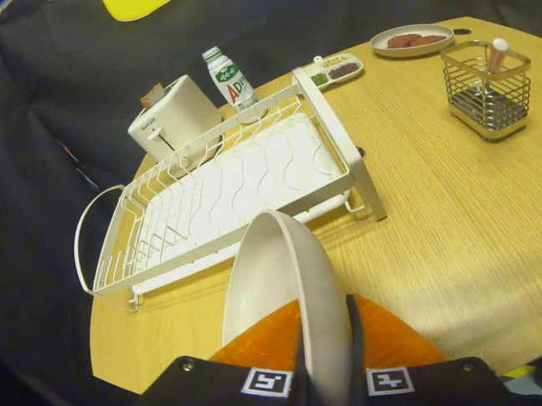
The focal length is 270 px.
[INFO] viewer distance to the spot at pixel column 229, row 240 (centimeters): 25.4
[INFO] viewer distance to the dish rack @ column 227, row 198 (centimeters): 40.5
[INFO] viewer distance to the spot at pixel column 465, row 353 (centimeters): 13.4
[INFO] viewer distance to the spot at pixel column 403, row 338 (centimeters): 8.8
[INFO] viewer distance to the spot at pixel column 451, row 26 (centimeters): 49.3
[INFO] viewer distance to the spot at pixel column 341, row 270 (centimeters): 24.8
